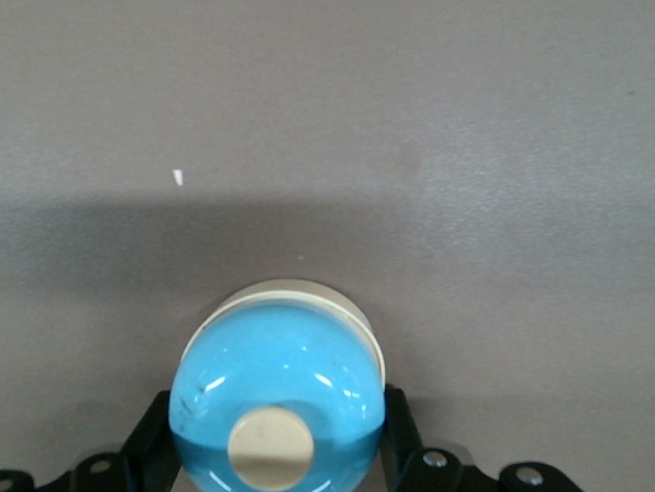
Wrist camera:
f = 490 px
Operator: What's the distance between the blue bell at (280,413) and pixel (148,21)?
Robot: ~12.2 cm
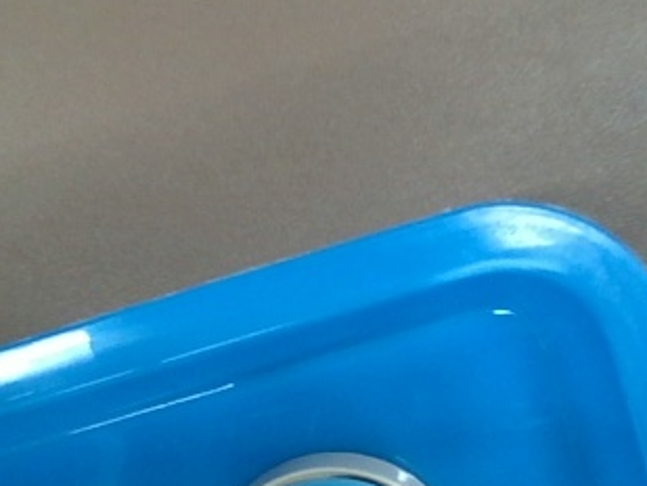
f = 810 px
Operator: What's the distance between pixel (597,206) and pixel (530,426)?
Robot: ~5.6 cm
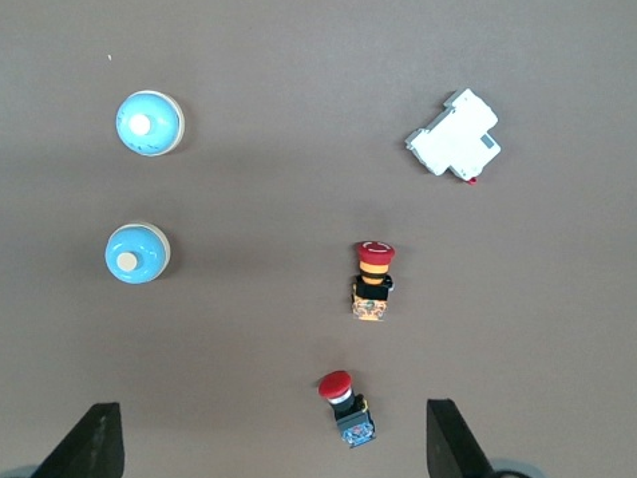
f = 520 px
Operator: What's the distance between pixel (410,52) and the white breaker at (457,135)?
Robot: ~9.5 cm
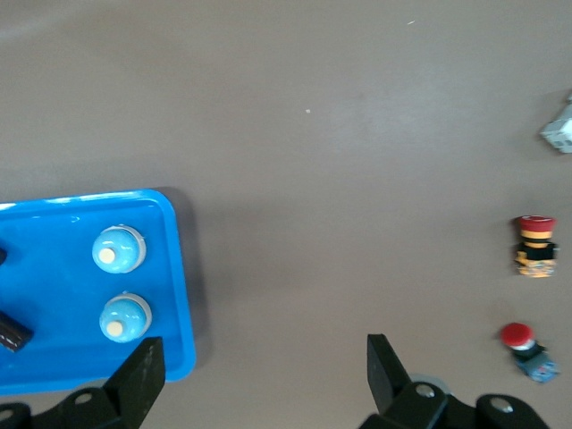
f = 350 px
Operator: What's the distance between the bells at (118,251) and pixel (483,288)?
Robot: ~48.9 cm
